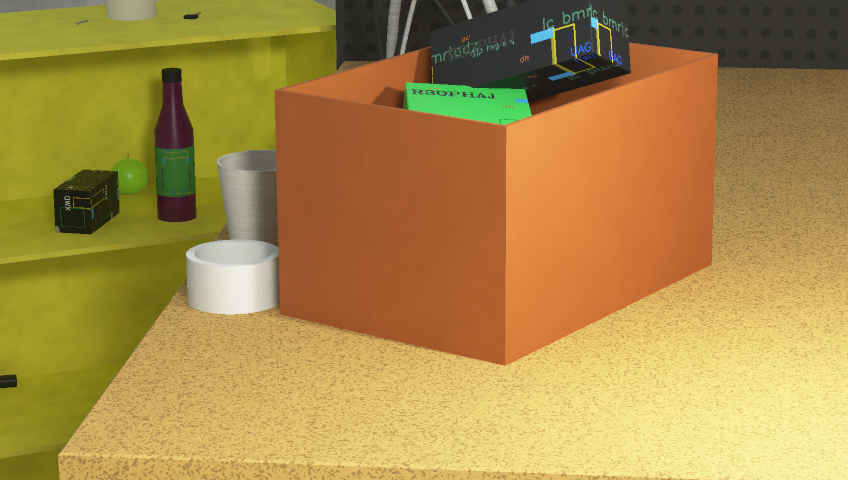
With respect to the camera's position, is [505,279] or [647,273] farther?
[647,273]

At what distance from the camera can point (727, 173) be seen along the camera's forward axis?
2.689m

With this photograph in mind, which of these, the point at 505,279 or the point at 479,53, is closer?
the point at 505,279

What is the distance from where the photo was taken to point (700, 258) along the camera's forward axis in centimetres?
231.1

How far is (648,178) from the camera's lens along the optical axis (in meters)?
2.196

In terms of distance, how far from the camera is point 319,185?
6.945 ft

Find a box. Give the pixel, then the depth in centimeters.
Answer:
(535, 47), 219.8 centimeters

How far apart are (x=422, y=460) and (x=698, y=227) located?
58.3cm

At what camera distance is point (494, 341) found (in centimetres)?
203.8

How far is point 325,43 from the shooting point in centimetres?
356.3

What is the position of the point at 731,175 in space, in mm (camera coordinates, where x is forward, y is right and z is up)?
(2680, 362, 76)

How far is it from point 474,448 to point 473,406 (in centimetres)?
9.7

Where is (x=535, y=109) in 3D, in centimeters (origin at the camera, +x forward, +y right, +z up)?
(241.2, 11.8, 13.8)

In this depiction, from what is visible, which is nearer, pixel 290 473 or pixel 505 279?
pixel 290 473

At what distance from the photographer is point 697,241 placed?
2.300 meters

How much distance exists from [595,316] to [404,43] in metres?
0.694

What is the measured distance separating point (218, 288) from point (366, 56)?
119.4 cm

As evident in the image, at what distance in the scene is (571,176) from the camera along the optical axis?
6.819ft
